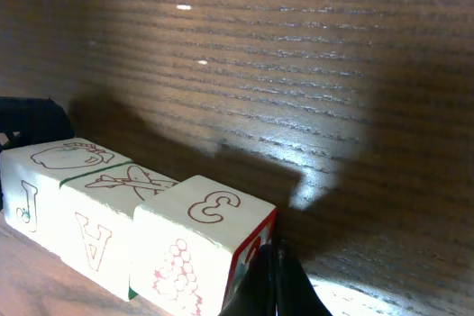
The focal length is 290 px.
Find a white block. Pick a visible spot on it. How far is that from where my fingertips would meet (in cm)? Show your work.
Where the fingertips would meet: pixel (268, 268), depth ~ 9.5 cm
White block: pixel (103, 194), depth ~ 8.9 cm
Ahead = object depth - fingertip depth = 8.9 - 9.5 = -0.6 cm
Right of the fingertips ~ -5.1 cm
Down from the fingertips ~ -2.4 cm
Straight-line distance = sqrt(ahead**2 + right**2 + down**2) = sqrt((-0.6)**2 + (-5.1)**2 + (-2.4)**2) = 5.7 cm
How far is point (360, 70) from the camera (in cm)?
7.5
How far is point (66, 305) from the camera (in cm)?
16.2
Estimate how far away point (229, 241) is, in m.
0.072
